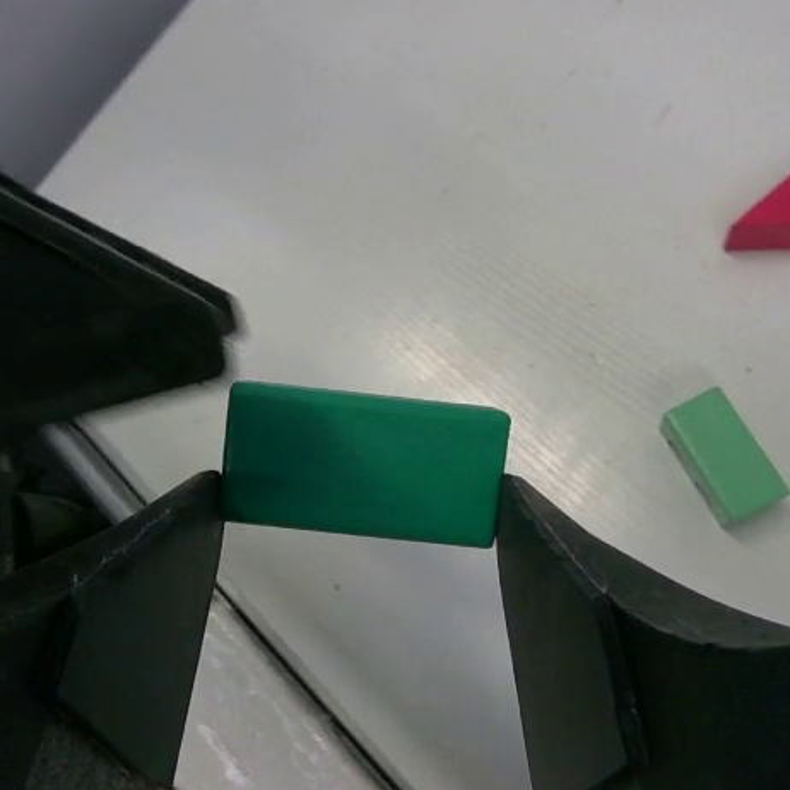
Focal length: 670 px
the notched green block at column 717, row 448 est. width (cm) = 3
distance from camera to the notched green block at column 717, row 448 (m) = 0.31
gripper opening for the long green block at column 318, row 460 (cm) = 3
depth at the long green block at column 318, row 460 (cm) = 14
